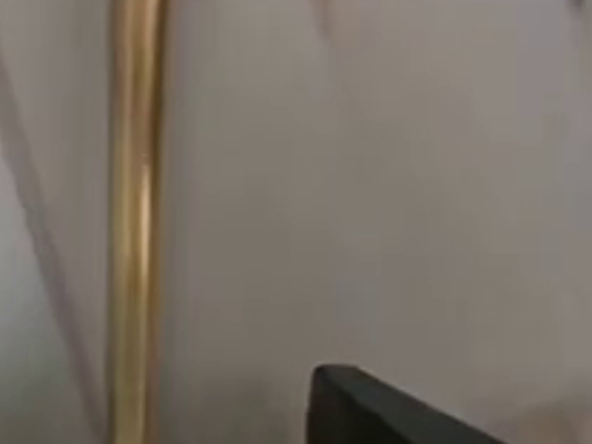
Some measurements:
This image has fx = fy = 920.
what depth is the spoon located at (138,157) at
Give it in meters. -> 0.119 m
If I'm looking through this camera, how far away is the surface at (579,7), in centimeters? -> 13.7 cm
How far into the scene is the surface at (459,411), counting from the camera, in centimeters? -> 12.5 cm
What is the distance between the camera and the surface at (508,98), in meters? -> 0.133 m
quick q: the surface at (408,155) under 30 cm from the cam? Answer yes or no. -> yes
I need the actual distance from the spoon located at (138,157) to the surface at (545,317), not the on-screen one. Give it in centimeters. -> 5.6 cm
